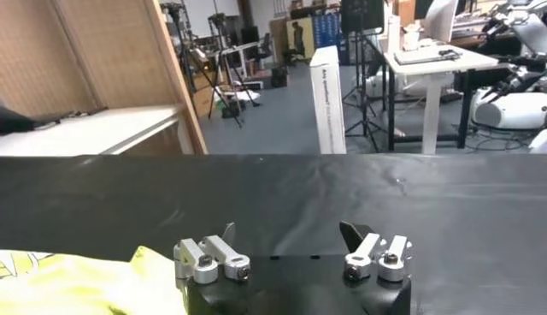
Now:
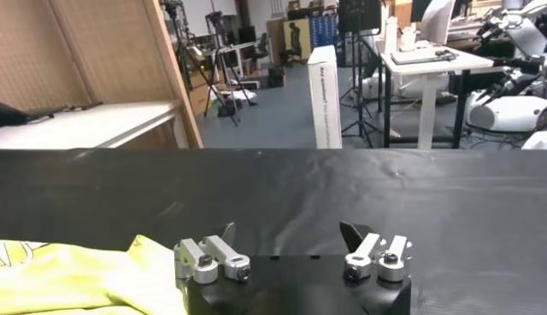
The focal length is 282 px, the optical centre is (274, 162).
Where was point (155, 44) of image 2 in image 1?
[158, 48]
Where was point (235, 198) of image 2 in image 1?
[236, 206]
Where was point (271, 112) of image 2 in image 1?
[275, 112]
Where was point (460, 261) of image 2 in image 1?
[459, 272]
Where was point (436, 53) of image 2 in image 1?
[439, 52]
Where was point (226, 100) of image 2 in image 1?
[230, 101]
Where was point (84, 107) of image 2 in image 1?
[89, 112]
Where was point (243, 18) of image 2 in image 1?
[246, 19]
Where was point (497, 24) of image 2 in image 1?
[503, 20]
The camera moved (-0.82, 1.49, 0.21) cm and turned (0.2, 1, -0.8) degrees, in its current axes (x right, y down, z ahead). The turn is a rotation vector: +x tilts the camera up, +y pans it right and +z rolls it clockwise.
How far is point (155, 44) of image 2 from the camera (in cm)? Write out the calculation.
In image 1: (158, 48)
Lens distortion: small
Without the rotation = (158, 48) rotated by (-0.2, -1, 0.8) degrees = (154, 47)
Parallax in y = 47 - 44 = 3 px, too small to triangulate
Depth by eye ~ 154.7 cm
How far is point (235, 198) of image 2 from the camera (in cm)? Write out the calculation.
In image 1: (236, 206)
Lens distortion: small
Without the rotation = (236, 206) rotated by (-0.2, -1, 0.8) degrees = (230, 207)
Parallax in y = 207 - 198 = 9 px, too small to triangulate
Depth by eye ~ 48.2 cm
